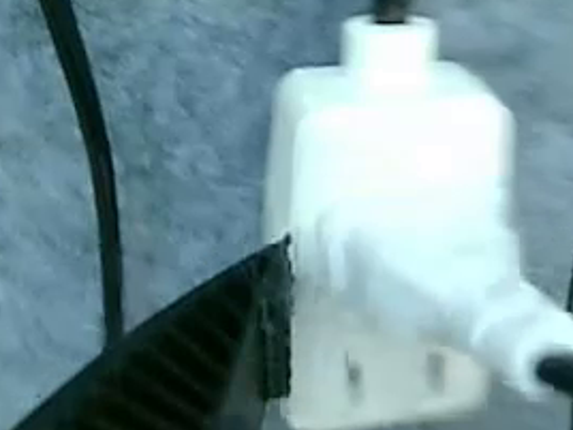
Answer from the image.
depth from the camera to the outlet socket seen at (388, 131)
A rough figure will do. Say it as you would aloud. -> One hundred nineteen millimetres
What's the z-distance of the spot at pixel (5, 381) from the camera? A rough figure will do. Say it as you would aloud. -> One hundred seventy-six millimetres
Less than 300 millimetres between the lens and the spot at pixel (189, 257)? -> Yes
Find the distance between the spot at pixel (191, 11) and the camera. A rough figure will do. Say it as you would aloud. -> One hundred forty millimetres
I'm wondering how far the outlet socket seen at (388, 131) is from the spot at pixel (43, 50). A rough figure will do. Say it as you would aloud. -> Fifty-eight millimetres
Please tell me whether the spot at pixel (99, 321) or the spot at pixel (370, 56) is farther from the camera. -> The spot at pixel (99, 321)
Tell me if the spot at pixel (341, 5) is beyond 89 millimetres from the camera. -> Yes
